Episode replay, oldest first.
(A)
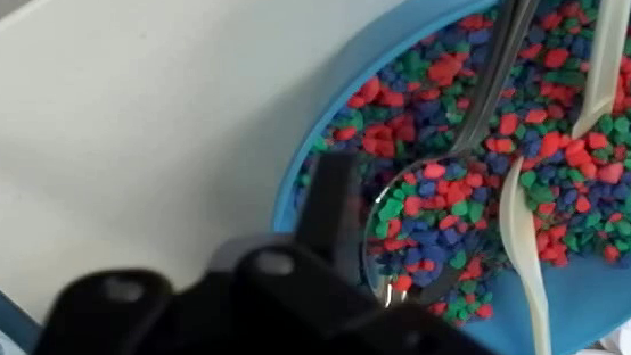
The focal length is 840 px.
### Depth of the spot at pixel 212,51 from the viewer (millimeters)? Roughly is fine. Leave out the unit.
292

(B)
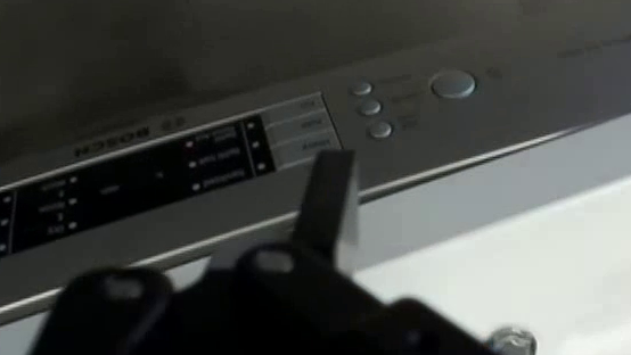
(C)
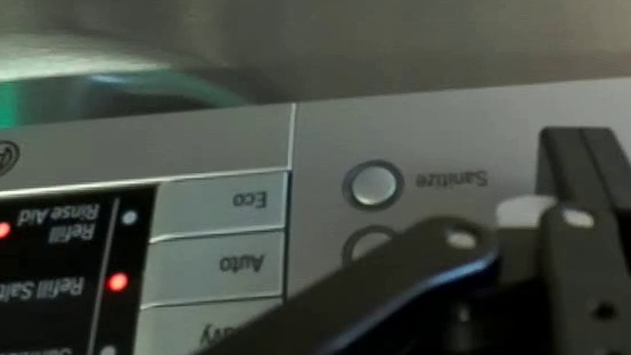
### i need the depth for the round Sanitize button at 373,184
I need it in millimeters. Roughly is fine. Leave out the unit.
181

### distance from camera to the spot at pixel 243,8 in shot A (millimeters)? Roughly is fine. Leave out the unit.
284

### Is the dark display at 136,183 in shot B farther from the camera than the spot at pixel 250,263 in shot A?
Yes

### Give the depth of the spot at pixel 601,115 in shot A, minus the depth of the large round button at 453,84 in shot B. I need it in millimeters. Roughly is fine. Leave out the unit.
-62

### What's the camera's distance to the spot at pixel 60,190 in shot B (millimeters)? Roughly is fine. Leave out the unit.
389

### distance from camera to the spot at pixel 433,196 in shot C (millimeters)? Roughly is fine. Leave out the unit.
178

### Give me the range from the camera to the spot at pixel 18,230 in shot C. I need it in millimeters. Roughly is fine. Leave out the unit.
194

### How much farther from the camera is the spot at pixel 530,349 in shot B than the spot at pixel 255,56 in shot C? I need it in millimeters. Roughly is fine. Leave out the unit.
88

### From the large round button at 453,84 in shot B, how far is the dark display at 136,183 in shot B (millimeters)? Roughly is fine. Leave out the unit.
149

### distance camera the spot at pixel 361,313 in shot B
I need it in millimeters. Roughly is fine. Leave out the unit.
100

